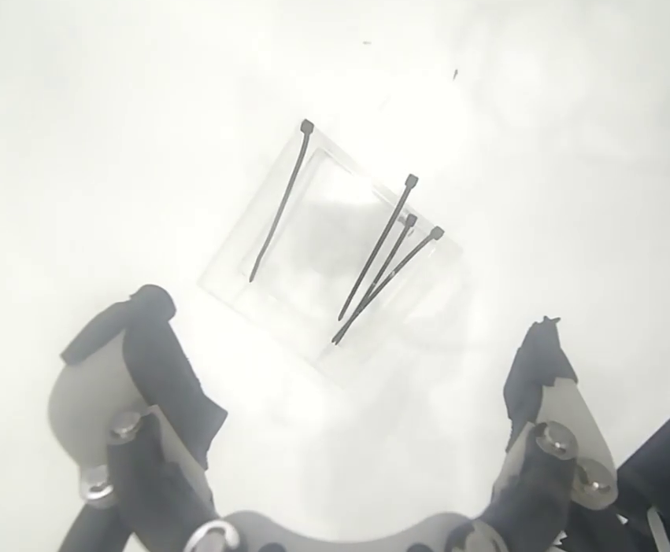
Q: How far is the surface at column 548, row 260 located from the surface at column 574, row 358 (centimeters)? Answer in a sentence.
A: A straight line from the surface at column 548, row 260 to the surface at column 574, row 358 would be 6.5 cm long.
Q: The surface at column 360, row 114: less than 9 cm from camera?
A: nope
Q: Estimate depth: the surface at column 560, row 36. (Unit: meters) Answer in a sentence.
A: From the viewpoint of this photo, the surface at column 560, row 36 is 0.183 m away.
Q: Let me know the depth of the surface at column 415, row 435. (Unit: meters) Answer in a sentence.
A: The depth of the surface at column 415, row 435 is 0.226 m.
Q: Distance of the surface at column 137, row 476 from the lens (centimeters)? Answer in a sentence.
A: From the lens, the surface at column 137, row 476 is about 7.0 cm away.
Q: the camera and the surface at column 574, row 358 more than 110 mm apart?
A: yep
